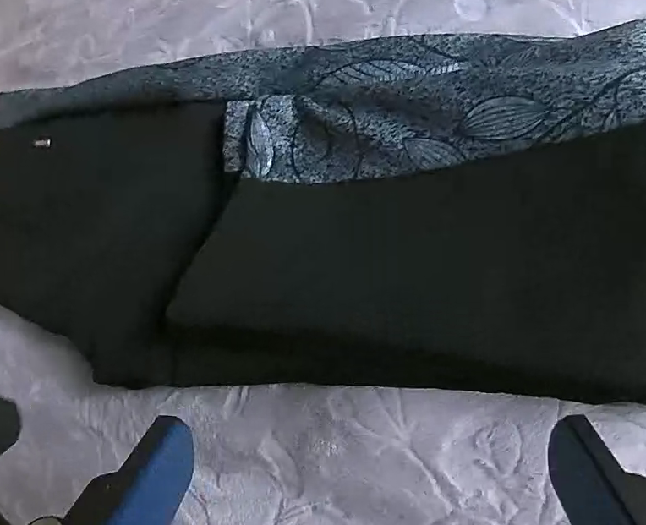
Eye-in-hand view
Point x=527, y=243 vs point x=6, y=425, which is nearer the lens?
point x=6, y=425
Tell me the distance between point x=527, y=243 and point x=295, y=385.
5.1 inches
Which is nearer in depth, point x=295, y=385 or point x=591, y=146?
point x=591, y=146
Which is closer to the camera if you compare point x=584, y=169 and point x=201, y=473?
point x=584, y=169
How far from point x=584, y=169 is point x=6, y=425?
10.0 inches
